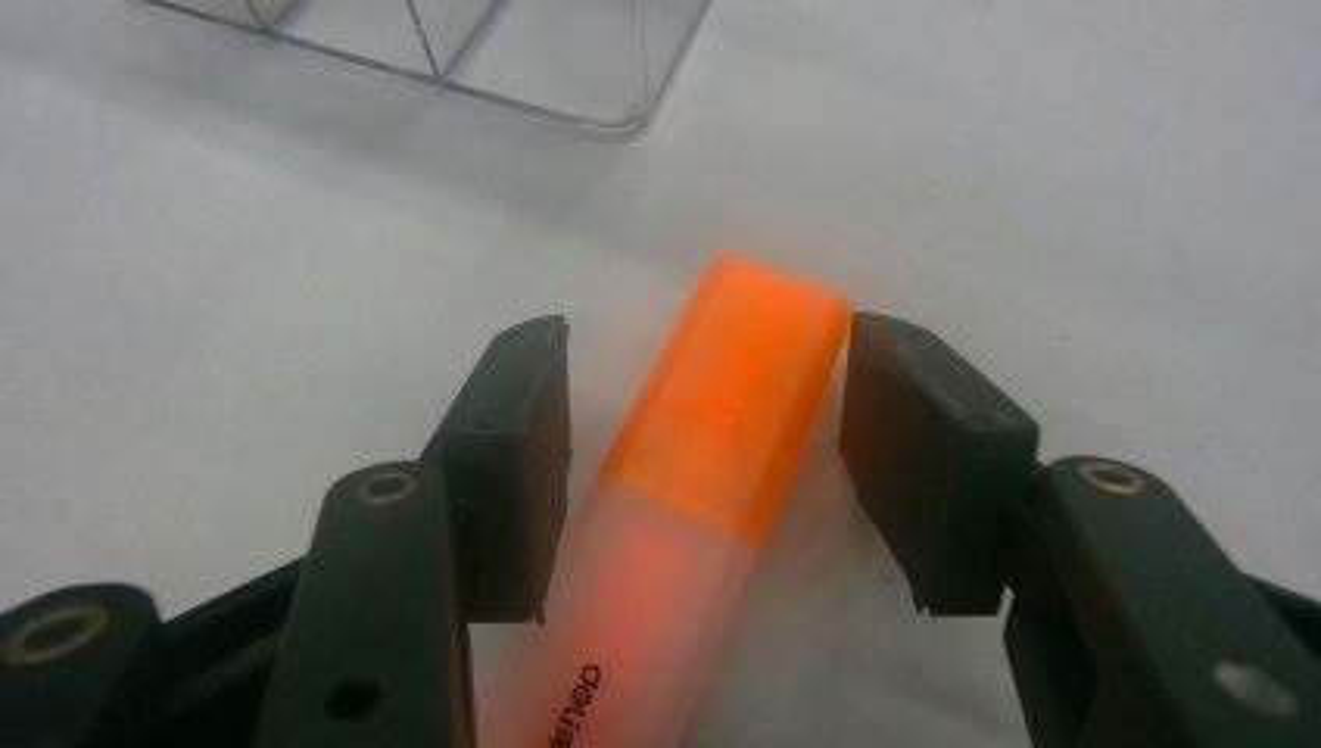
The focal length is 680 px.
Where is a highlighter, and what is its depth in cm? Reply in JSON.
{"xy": [599, 677], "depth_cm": 8.0}
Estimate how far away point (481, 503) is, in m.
0.070
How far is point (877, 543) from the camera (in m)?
0.101
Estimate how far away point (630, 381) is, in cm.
11.2
